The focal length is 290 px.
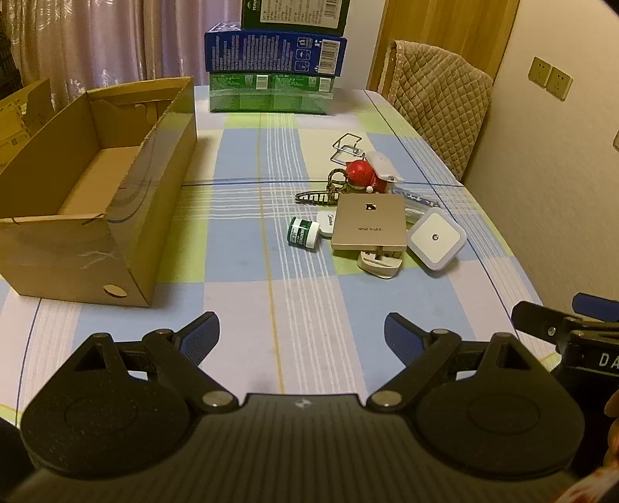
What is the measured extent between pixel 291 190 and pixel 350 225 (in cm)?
12.2

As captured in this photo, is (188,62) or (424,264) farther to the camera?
(188,62)

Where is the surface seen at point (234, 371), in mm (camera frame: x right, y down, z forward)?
(-62, 113, 240)

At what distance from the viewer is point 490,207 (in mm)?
928

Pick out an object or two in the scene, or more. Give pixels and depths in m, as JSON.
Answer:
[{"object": "white square night light", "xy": [436, 236], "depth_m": 0.331}, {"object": "gold flat box", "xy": [369, 226], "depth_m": 0.335}, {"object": "dark hair clip", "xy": [313, 197], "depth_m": 0.410}, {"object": "open cardboard box", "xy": [96, 201], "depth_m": 0.355}, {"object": "white plug", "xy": [380, 264], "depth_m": 0.320}, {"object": "red round toy", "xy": [362, 173], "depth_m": 0.411}]

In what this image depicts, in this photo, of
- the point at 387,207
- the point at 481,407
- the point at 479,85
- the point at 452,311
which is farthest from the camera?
the point at 479,85

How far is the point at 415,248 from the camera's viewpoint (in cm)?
34.2

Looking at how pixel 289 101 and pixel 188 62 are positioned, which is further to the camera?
pixel 188 62

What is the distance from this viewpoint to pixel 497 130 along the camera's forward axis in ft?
2.697

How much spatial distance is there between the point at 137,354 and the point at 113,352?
1.2 centimetres

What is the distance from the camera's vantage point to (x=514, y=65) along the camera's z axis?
65.3 cm

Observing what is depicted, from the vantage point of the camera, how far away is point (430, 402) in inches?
2.17

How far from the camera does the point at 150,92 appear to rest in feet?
1.257

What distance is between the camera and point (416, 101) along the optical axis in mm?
745

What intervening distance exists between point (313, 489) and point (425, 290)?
1.063 ft

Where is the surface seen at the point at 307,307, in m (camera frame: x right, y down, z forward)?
(0.004, 0.063, 0.295)

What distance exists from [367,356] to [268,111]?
533mm

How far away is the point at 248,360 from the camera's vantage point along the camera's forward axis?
9.82 inches
